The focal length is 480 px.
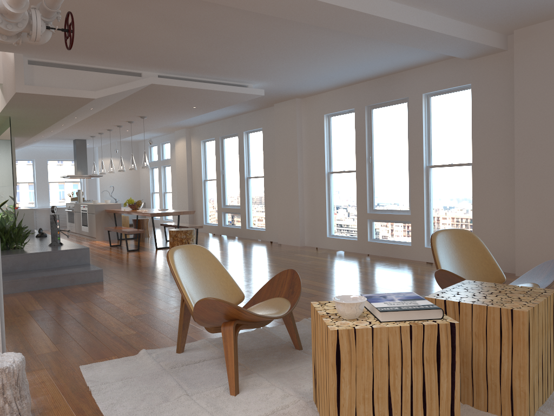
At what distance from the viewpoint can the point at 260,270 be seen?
641 cm

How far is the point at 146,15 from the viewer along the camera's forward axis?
173 inches

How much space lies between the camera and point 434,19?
15.8ft

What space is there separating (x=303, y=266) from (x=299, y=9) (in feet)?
11.7

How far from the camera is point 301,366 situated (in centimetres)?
292

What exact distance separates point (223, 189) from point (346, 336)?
9.65 metres

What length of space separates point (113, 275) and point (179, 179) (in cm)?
693

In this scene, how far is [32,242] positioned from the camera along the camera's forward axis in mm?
7341

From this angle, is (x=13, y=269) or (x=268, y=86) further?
(x=268, y=86)

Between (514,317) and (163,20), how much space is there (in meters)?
3.91

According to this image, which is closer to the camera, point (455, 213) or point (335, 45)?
point (335, 45)

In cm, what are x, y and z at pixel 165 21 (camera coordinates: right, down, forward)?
(-106, -177, 456)

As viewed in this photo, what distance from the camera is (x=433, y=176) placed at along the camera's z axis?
21.8 ft

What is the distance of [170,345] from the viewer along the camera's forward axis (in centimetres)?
343

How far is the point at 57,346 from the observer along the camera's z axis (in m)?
3.48

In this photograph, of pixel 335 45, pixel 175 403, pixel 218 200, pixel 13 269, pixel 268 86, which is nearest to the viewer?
pixel 175 403

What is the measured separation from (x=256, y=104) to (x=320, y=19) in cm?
491

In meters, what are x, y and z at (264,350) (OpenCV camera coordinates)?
(-0.09, 0.96, 3.22)

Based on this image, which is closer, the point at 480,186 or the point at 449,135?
the point at 480,186

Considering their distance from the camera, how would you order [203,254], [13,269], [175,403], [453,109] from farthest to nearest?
[453,109] → [13,269] → [203,254] → [175,403]

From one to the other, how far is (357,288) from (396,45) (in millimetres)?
2831

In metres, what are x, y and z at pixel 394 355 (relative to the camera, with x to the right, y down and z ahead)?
(0.49, 0.61, 1.99)

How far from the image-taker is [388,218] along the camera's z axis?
23.7ft
